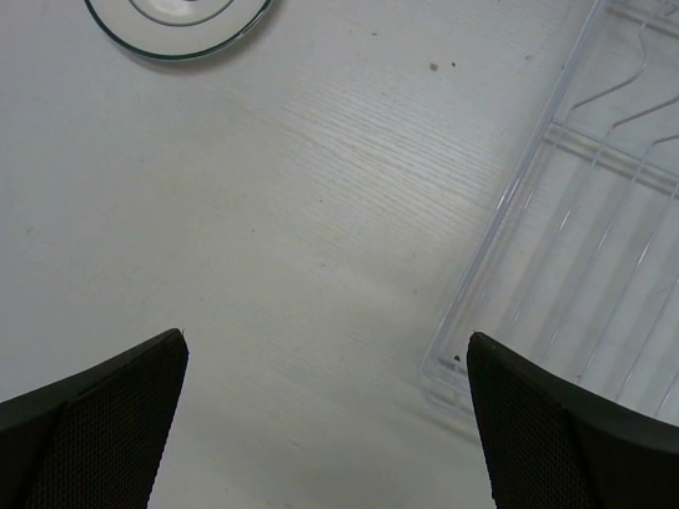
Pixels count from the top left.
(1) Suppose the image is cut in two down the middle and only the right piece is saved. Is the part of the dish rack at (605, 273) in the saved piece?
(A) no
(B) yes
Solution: (B)
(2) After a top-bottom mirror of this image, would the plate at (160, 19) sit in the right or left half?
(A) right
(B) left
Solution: (B)
